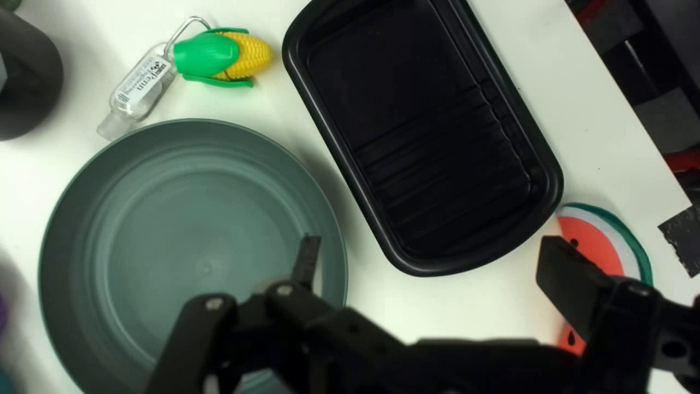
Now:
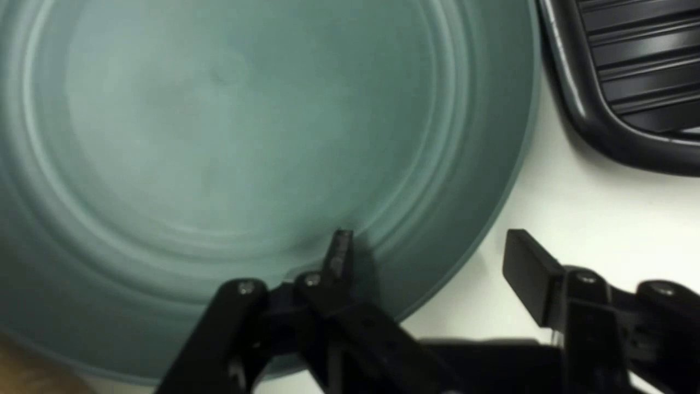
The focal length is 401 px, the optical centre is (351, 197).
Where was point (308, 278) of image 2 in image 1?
on the gripper
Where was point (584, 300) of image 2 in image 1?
on the gripper
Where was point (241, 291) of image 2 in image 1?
on the gripper
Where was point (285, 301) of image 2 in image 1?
on the gripper
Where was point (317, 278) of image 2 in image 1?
on the gripper
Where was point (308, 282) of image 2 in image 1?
on the gripper
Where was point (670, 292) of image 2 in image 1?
on the gripper
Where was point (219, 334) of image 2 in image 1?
on the gripper
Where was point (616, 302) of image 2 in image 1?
on the gripper
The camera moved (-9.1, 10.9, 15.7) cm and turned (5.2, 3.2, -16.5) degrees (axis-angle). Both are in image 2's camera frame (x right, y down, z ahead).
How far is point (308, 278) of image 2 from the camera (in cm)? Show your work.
Same point in image 1: it moves with the camera, so can't triangulate
Depth by eye ≈ 12.1 cm
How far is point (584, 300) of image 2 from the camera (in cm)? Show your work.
Same point in image 1: it moves with the camera, so can't triangulate
Depth by eye ≈ 10.4 cm
